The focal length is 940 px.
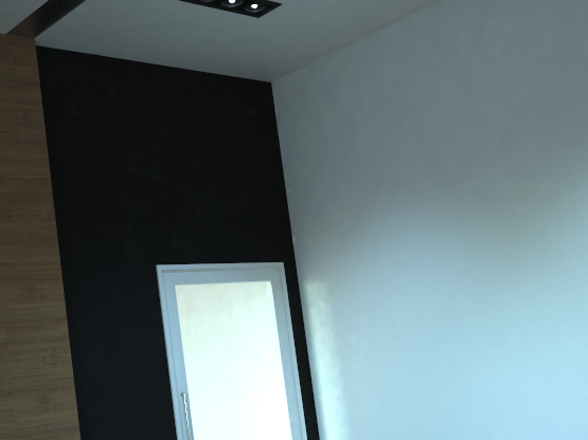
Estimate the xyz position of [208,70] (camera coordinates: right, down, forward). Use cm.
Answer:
(-67, -118, 764)

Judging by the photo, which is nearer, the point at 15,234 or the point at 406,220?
the point at 15,234

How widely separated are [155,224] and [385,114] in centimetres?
189

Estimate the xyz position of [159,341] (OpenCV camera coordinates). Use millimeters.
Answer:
(-963, 877, 6850)

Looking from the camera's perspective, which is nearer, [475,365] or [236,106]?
[475,365]

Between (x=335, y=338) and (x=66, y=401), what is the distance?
223cm

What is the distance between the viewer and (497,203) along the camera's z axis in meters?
6.29

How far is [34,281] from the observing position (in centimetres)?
624

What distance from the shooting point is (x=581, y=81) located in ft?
19.1

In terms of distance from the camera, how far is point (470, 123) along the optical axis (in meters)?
6.48

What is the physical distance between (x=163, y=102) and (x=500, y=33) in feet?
8.56

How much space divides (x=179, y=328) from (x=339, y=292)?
4.29ft

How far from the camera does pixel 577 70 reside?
584 centimetres

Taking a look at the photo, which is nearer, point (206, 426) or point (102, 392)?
point (102, 392)

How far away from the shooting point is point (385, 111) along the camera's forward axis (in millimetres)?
7108

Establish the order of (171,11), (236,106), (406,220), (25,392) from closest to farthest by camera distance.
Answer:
(25,392) → (171,11) → (406,220) → (236,106)

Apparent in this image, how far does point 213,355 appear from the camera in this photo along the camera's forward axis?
7.15m

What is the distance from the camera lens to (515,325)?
6160 millimetres

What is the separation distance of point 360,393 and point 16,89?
10.8 feet

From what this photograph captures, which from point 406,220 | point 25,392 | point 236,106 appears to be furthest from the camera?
point 236,106

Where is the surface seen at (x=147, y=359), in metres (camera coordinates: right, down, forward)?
(-1.03, 0.99, 6.76)

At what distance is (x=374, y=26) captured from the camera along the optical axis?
7103 millimetres

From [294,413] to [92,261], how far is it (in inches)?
80.6
